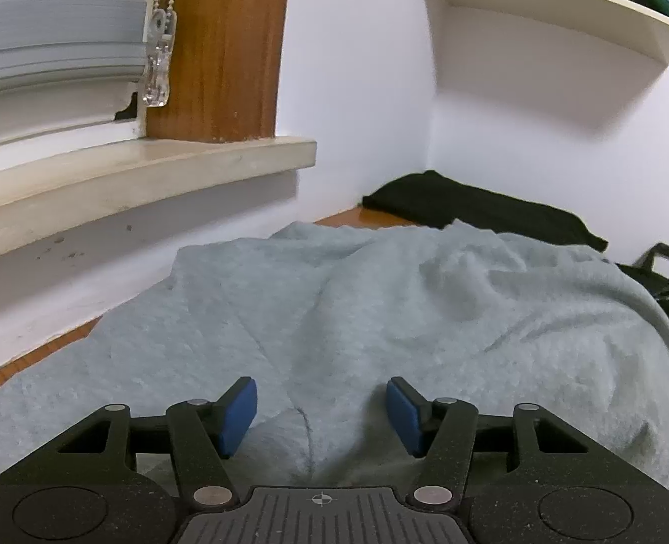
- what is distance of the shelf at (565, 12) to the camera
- Roughly 48.1cm.
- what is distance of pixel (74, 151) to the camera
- Roughly 25.9cm.
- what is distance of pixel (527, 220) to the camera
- Roughly 57.5cm.
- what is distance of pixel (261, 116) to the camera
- Roughly 31.1cm.
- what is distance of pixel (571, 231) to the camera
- Roughly 56.9cm.
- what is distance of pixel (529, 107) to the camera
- Roughly 66.5cm.
